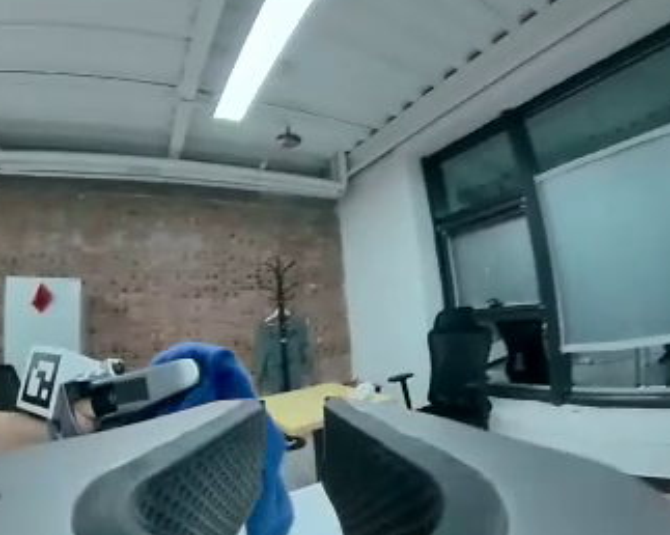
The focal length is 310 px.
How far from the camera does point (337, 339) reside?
138.41 inches

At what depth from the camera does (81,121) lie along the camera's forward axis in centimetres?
200.7

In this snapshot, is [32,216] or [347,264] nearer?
[32,216]

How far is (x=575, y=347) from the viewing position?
1949 millimetres

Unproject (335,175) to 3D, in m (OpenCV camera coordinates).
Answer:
(0.011, -1.037, 3.445)

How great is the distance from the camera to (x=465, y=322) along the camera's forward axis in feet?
7.256

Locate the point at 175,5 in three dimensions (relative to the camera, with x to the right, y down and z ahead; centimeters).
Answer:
(-85.3, -147.2, 127.7)

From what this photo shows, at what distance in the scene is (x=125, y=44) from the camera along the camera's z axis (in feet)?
4.709

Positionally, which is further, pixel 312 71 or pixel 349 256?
pixel 349 256

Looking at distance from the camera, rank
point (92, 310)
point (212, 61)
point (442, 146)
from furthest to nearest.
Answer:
point (442, 146) > point (92, 310) > point (212, 61)

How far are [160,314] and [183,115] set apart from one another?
1.732 m

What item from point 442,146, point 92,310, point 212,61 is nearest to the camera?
point 212,61

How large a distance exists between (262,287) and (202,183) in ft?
3.982

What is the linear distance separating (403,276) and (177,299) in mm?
2105

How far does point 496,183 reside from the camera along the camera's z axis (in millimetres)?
2526

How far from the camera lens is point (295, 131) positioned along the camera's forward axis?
9.323 feet

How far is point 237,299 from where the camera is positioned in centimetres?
297.0

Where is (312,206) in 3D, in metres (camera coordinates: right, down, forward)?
(-0.261, -0.716, 3.613)

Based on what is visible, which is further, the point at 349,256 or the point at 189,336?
the point at 349,256

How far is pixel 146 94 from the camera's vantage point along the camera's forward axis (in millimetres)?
1935

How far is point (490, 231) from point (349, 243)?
1570 mm

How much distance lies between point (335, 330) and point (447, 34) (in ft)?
9.736

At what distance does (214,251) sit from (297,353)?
4.188 ft
